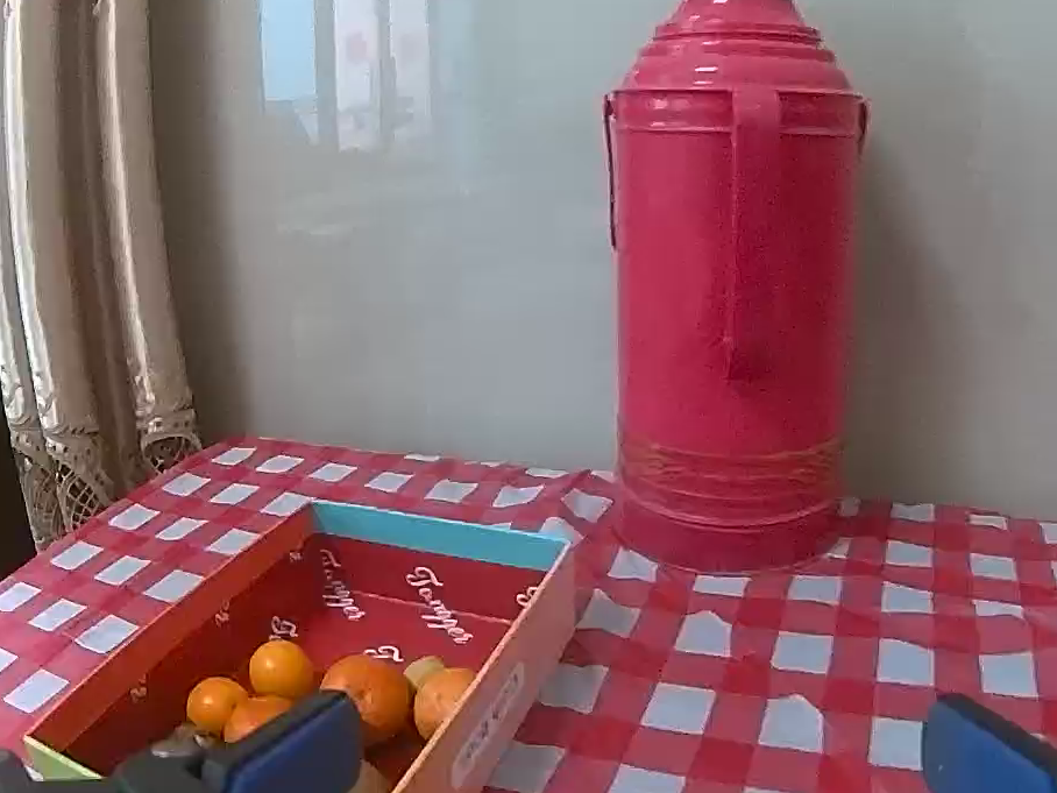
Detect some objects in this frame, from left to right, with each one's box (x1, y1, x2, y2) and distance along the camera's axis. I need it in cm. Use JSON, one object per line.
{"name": "orange fruit", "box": [185, 677, 248, 737], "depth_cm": 35.6}
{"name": "orange fruit", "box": [249, 638, 317, 701], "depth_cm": 39.1}
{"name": "orange fruit", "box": [320, 653, 414, 742], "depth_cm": 36.8}
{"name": "orange fruit", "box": [414, 667, 475, 739], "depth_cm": 36.8}

